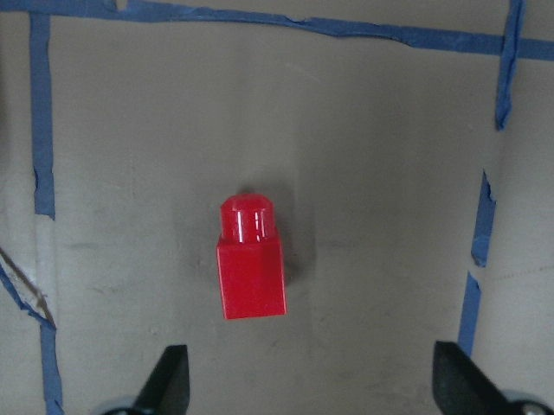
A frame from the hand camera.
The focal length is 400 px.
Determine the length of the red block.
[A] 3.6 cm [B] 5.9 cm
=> [B] 5.9 cm
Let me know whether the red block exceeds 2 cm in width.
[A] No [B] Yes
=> [B] Yes
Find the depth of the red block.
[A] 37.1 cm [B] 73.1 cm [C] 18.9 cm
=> [C] 18.9 cm
